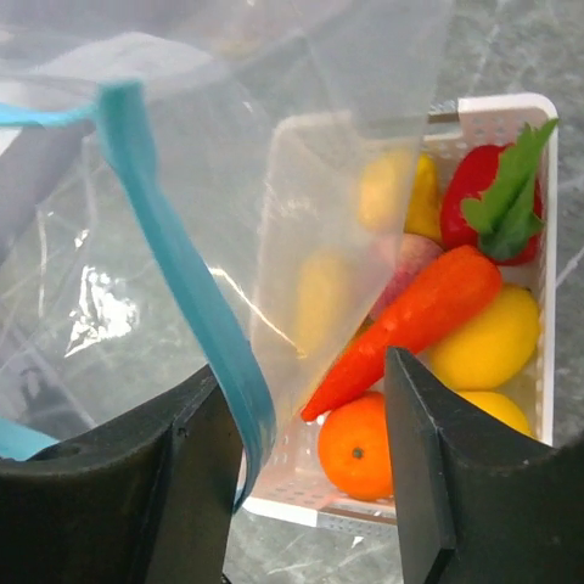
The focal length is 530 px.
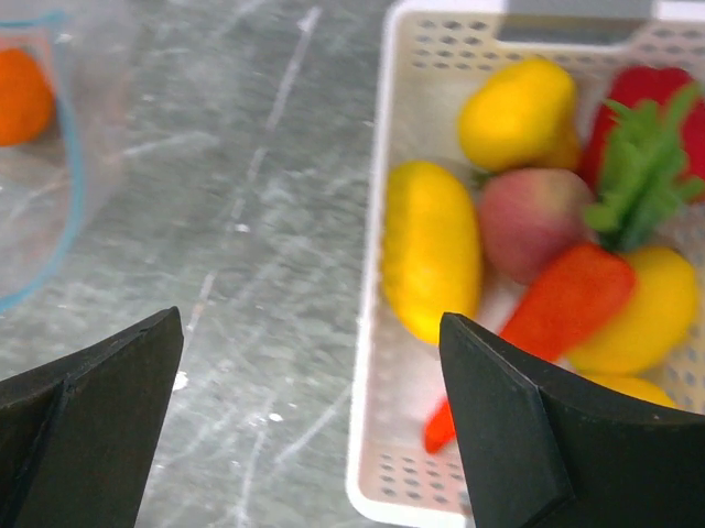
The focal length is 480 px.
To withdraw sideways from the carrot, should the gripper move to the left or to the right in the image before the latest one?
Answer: left
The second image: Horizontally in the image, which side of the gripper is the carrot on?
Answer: right
